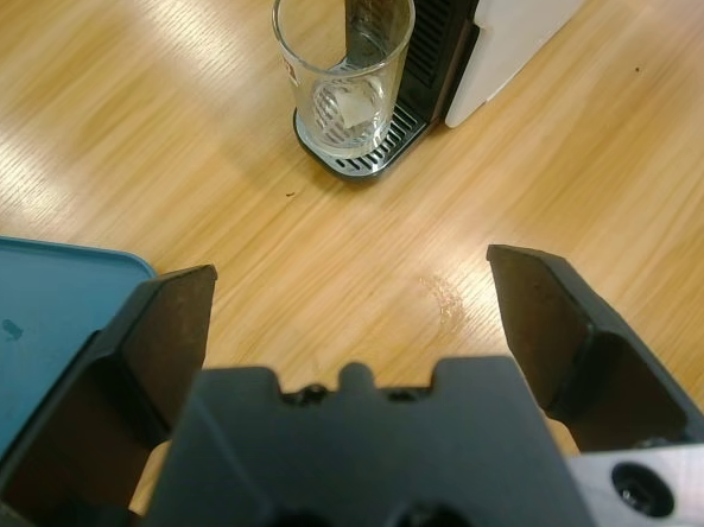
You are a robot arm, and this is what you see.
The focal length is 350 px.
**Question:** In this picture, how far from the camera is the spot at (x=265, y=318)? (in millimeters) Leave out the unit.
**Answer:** 259

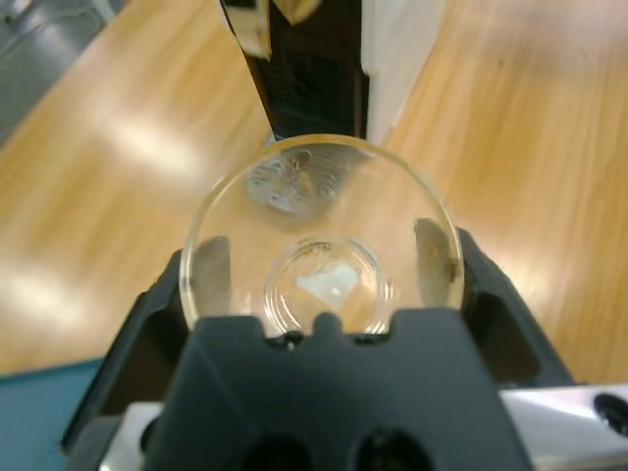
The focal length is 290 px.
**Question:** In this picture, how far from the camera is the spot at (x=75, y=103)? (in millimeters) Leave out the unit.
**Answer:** 348

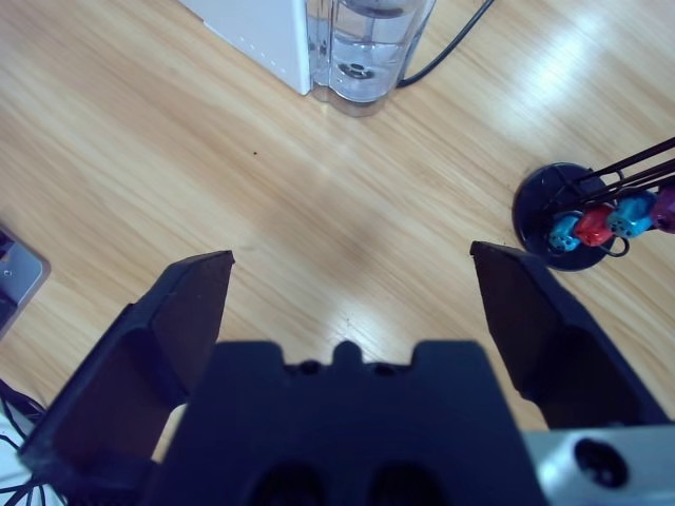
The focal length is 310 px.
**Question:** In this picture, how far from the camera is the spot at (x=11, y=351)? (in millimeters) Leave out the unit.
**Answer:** 272

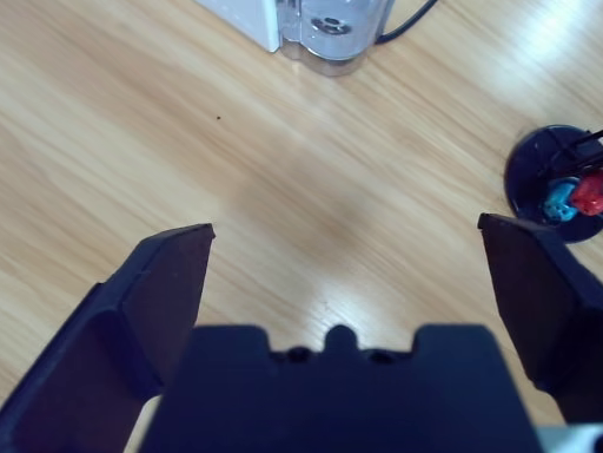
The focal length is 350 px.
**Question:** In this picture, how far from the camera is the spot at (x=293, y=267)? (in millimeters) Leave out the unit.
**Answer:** 299

